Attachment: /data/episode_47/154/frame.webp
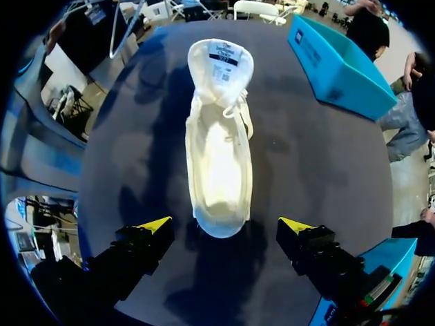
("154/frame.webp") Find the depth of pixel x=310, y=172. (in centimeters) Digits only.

23.9

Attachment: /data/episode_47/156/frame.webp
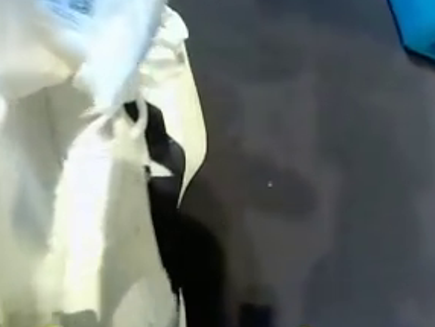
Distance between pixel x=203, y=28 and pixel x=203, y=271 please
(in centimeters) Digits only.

17.0

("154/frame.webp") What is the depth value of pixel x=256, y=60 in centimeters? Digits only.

33.7

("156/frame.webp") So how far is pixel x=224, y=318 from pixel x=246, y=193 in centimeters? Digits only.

7.9

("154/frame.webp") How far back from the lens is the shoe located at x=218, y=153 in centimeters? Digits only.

24.4

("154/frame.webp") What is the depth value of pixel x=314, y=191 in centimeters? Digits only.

22.8

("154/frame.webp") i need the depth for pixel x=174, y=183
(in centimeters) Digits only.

25.1

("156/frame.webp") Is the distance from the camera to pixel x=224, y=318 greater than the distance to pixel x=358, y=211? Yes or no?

no

